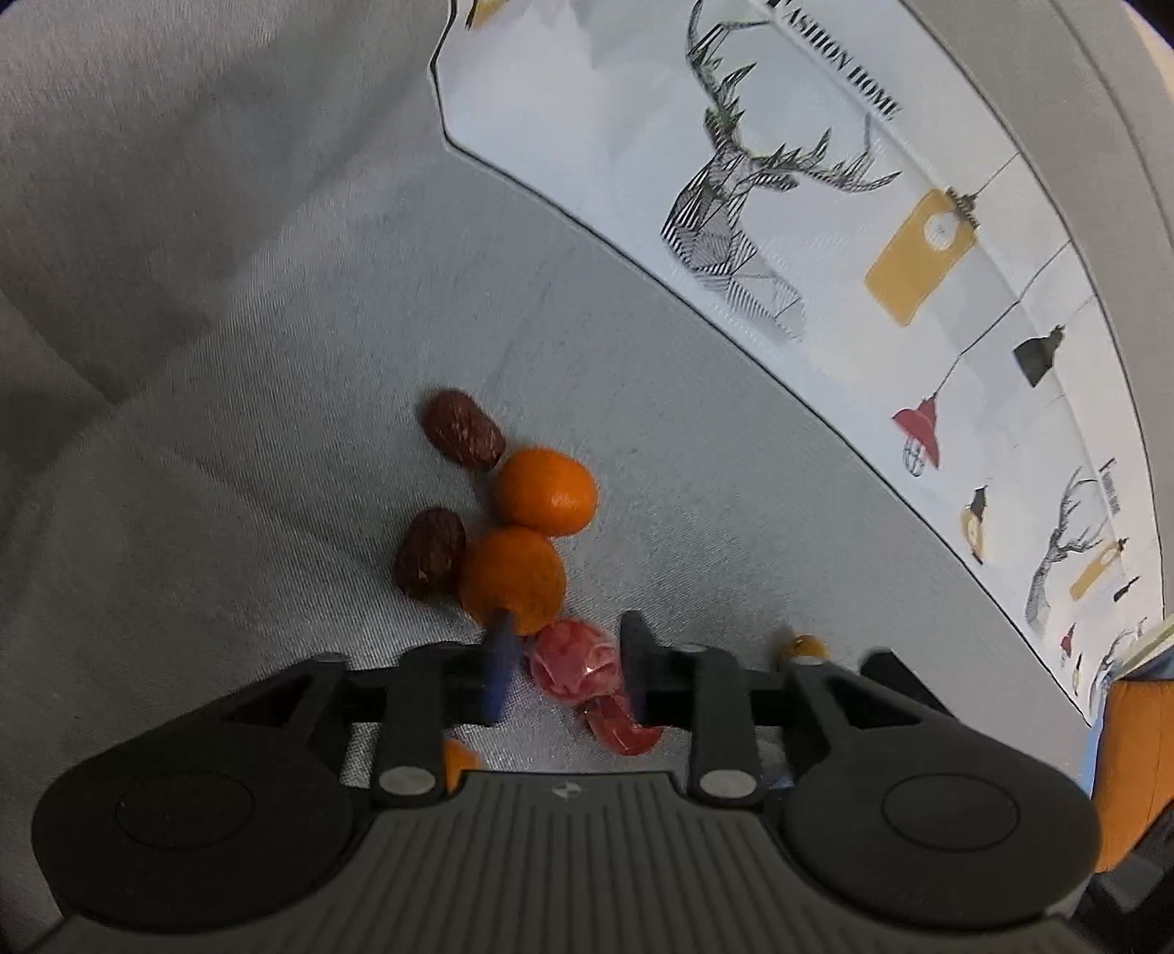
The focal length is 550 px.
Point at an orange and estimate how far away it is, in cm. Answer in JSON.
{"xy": [548, 492], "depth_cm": 18.9}
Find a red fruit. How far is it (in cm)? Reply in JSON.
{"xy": [572, 654], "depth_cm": 18.6}
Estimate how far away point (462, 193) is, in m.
0.237
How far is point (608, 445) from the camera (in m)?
0.246
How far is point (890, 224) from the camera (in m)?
0.324
